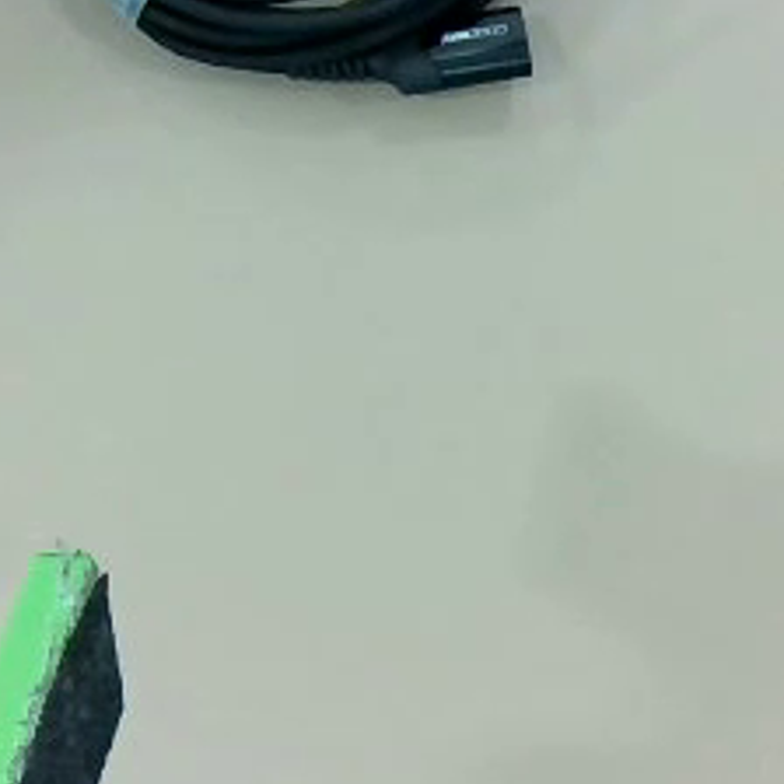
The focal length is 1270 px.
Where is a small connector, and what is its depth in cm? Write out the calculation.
Location: (484, 50)
Edges: (378, 76), (527, 39)
Size in pixels = √((527 − 378)² + (76 − 39)²) = 154 px
Actual size ≈ 3.5 cm
Distance = focal length × actual size ÷ size in pixels = 1270 × 3.5 ÷ 154 = 28.9 cm
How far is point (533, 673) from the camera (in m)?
0.292
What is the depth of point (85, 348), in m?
0.293
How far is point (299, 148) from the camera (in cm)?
29.7
